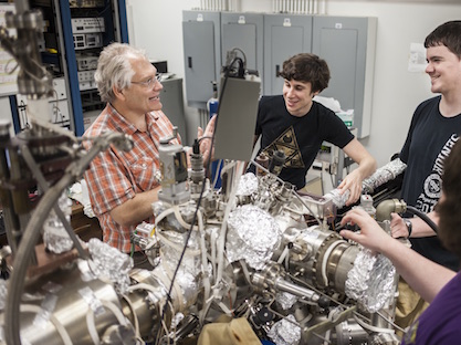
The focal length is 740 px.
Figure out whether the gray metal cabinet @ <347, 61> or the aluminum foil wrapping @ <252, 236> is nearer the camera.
the aluminum foil wrapping
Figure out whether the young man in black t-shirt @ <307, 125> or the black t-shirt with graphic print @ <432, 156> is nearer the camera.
the black t-shirt with graphic print
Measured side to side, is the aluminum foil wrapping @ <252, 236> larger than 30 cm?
no
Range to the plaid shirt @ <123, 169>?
about 250 cm
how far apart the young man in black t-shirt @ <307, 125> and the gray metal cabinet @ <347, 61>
about 138 cm
